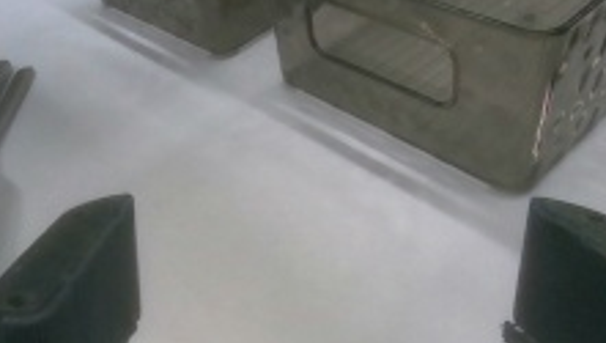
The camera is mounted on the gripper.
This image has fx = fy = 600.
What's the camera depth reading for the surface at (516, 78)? 218 mm
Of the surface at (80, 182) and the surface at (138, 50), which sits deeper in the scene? the surface at (138, 50)
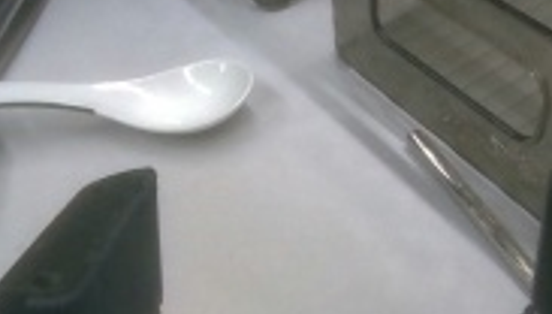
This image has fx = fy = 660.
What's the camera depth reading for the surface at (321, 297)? 220 mm
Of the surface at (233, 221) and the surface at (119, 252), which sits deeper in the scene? the surface at (233, 221)
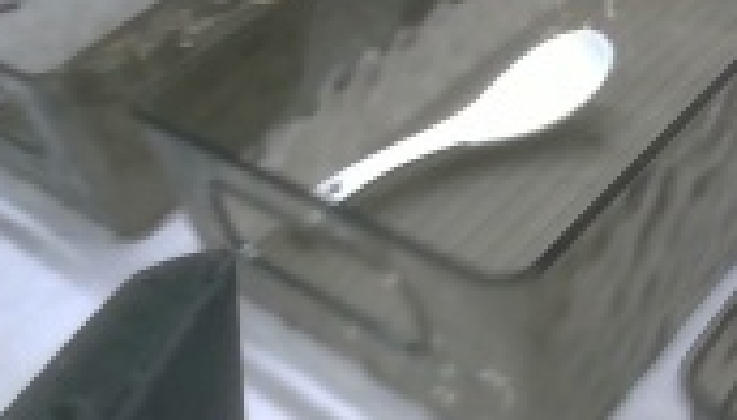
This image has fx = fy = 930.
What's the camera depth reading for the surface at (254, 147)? 329 mm
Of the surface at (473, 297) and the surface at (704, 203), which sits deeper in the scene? the surface at (704, 203)
